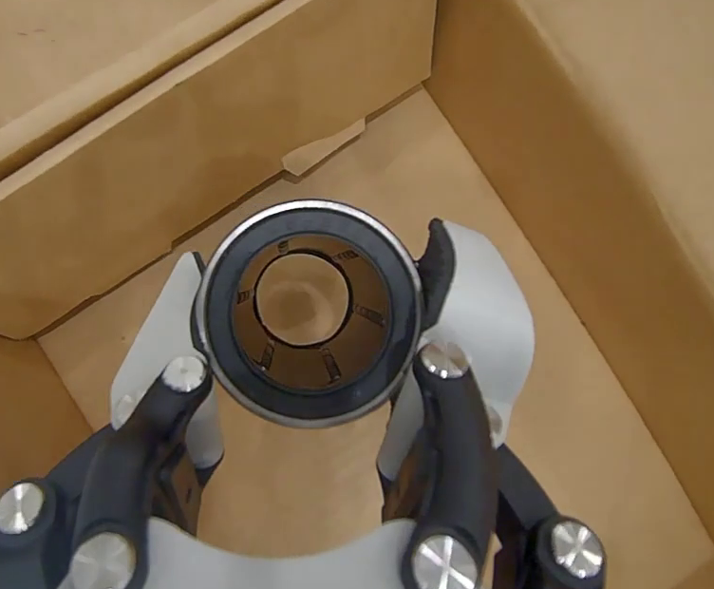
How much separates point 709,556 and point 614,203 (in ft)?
0.59

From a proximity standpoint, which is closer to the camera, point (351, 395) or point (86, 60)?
point (351, 395)

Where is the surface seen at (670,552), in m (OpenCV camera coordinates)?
(0.137, 0.113, 0.215)

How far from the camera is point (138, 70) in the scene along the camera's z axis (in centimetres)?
11.6

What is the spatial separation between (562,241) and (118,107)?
15.9cm

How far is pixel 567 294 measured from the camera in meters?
0.20

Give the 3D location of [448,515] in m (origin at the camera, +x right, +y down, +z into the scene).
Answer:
(0.013, 0.031, 0.069)

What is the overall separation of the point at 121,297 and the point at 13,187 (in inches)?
2.99

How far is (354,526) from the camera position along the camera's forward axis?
0.20 metres

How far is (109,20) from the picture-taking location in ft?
0.57

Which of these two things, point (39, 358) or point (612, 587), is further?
point (612, 587)

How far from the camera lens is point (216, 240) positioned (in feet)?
0.60

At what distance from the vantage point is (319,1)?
122 mm

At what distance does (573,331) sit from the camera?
20.3cm

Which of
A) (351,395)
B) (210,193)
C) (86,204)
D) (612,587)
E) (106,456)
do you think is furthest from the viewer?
(612,587)

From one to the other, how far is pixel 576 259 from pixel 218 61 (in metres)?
0.14

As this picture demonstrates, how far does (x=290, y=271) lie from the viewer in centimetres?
18.5
